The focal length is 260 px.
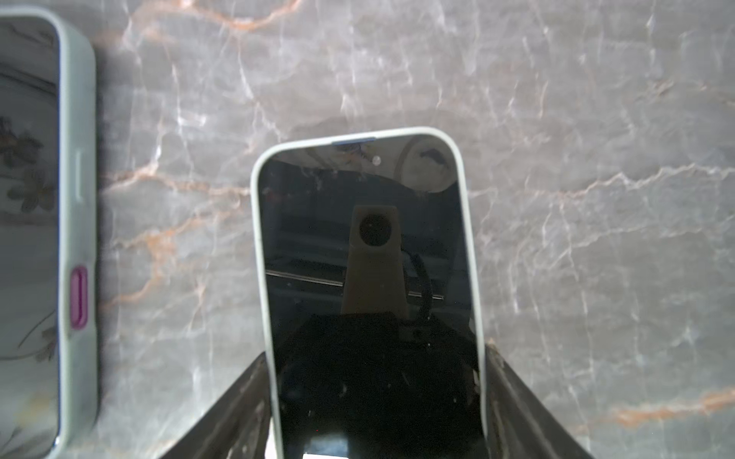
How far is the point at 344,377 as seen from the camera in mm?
87

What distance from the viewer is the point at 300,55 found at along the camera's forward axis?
10.4cm

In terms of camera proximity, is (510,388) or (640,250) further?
(640,250)

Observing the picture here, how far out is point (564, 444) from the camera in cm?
5.9

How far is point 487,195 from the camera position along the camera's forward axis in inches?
4.02

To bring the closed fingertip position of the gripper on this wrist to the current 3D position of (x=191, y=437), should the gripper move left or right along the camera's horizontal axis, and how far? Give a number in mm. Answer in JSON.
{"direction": "left", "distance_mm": 42}

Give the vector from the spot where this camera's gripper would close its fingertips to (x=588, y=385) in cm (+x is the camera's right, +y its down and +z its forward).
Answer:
(8.1, 0.9, 0.5)

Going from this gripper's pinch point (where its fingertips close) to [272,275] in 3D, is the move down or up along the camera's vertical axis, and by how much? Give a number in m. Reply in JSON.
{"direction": "up", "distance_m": 0.032}

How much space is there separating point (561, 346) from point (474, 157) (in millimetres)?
76

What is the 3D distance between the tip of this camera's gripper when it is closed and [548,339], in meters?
0.067

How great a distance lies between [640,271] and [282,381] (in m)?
0.140

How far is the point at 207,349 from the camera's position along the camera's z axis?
0.098 metres

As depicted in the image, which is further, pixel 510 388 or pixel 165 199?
pixel 165 199

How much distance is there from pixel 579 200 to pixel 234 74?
0.475 ft

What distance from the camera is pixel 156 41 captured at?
10.4cm

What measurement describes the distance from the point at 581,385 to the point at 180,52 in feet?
0.652

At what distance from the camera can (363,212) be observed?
0.091 metres

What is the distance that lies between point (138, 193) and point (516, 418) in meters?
0.147

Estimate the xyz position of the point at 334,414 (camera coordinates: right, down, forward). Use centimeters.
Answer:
(-1.4, 6.1, 8.7)

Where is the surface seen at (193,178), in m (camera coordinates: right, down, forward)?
(-0.072, -0.016, 0.101)

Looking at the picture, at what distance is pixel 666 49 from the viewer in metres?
0.106

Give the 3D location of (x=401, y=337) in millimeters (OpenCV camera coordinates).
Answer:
(8, 37, 88)

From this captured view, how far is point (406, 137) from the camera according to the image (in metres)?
0.092

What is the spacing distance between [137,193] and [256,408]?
88mm
